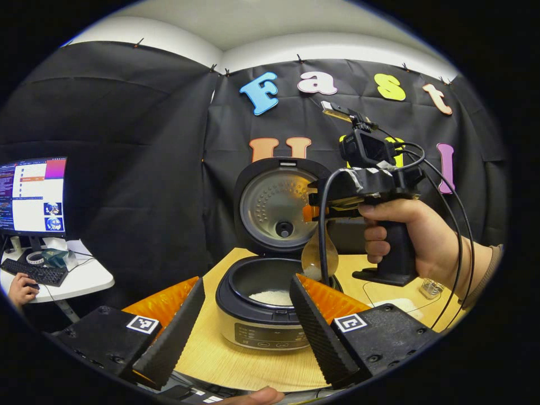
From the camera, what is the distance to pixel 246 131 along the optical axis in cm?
90.3

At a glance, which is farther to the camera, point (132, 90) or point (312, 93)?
point (312, 93)

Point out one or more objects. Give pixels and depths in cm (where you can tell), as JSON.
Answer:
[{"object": "wooden spoon", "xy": [310, 257]}, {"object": "rice cooker", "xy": [263, 332], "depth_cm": 17.5}, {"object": "keyboard", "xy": [35, 273]}, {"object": "monitor", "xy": [28, 194]}]

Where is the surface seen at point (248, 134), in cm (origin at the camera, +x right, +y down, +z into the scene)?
(-10.7, -41.8, 89.9)

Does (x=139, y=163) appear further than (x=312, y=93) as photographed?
No

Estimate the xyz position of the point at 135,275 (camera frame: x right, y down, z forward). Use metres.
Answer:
(-0.625, 0.400, 0.595)

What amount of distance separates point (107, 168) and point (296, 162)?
0.748 m

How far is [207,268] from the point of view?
94.5 centimetres

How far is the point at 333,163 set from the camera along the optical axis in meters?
0.781

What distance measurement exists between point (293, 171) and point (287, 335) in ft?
1.029

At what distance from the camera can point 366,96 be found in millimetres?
671

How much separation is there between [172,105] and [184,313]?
1035 millimetres

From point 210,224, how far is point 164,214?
26.3cm

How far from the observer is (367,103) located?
0.679 meters

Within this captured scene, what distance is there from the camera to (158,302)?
81 mm

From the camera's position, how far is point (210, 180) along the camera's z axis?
92.6cm

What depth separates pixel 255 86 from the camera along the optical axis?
2.865 ft
